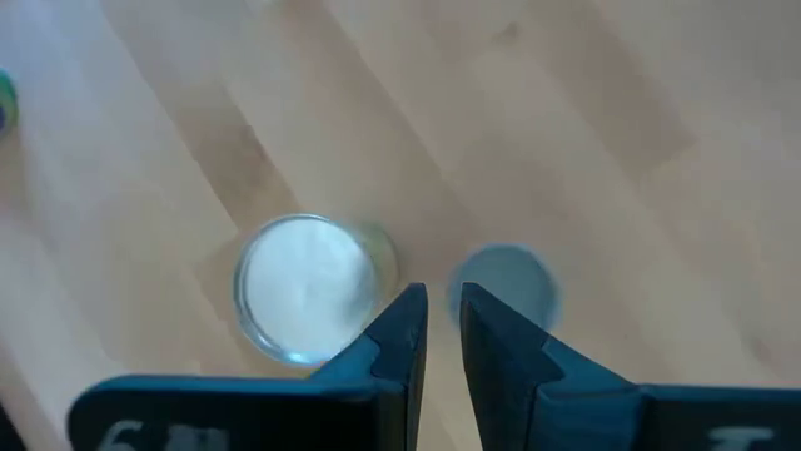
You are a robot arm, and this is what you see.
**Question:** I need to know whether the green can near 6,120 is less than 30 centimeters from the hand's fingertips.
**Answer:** No.

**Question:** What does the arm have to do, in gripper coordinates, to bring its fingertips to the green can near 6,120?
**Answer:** Left 32.0 centimeters, up 2.8 centimeters, forward 22.5 centimeters.

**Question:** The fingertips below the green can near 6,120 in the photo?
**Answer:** Yes.

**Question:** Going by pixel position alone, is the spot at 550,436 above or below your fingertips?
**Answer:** Below.

